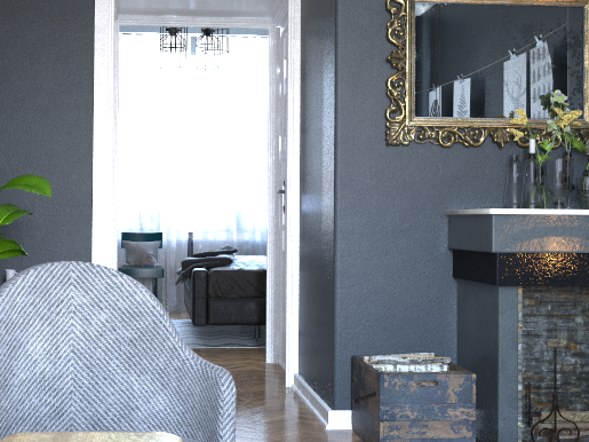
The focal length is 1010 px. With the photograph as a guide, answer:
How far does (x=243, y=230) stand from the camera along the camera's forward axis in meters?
10.2

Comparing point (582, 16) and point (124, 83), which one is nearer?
point (582, 16)

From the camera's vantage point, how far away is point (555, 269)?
4.07 metres

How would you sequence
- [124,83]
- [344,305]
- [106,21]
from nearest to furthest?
[344,305], [106,21], [124,83]

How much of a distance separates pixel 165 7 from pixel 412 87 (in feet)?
7.32

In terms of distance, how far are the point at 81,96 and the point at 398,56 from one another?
1.89m

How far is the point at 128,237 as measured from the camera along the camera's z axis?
32.6 ft

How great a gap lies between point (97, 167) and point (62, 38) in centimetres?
74

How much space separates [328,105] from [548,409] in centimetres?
169

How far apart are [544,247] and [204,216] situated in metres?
6.34

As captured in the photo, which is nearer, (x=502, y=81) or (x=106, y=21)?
(x=502, y=81)

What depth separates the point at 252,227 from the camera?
1014 centimetres

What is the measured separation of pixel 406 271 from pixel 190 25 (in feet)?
8.90

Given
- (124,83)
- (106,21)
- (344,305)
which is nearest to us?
(344,305)

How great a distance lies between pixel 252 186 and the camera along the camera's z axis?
1014 centimetres

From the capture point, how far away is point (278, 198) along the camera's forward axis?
6557 mm

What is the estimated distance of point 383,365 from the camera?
4158mm

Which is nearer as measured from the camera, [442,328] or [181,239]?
[442,328]

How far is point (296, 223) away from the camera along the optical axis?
5.63 meters

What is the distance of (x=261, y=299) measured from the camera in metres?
7.40

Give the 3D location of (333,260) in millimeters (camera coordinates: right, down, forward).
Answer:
(172, 176, 4563)

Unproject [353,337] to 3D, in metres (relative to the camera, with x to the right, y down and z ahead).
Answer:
(0.26, 0.52, 4.55)

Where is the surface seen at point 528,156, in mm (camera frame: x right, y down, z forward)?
(1019, -283, 4479)
